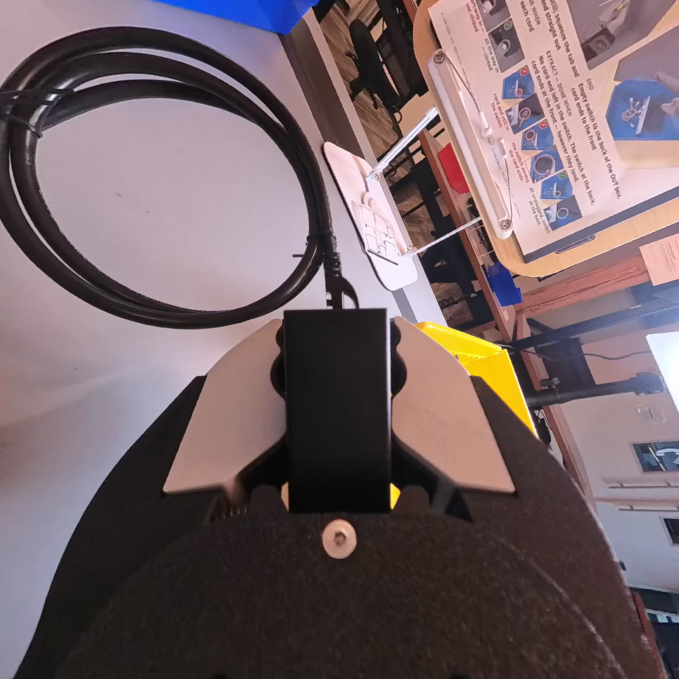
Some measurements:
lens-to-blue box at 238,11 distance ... 0.304 metres
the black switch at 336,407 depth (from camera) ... 0.067 metres
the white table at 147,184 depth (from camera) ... 0.179 metres
